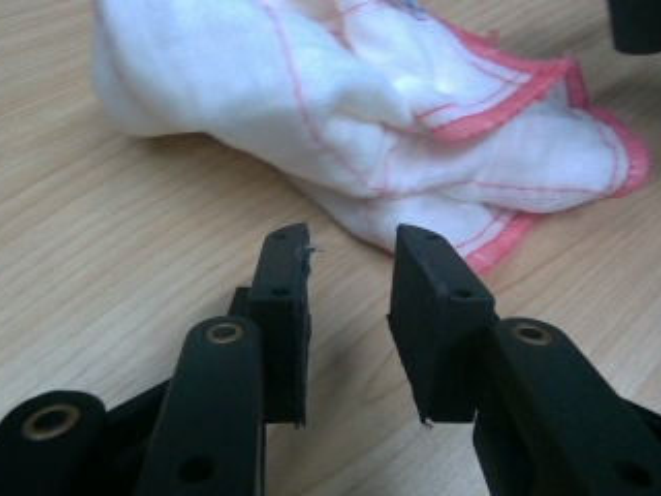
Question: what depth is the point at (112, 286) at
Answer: 0.127m

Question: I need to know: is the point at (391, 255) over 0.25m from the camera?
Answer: No

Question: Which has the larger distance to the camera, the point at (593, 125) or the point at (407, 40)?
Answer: The point at (593, 125)

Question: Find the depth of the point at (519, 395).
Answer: 0.056m

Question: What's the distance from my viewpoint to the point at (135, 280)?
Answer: 0.129m

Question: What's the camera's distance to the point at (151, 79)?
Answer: 0.106m

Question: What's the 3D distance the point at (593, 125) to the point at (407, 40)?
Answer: 0.073m

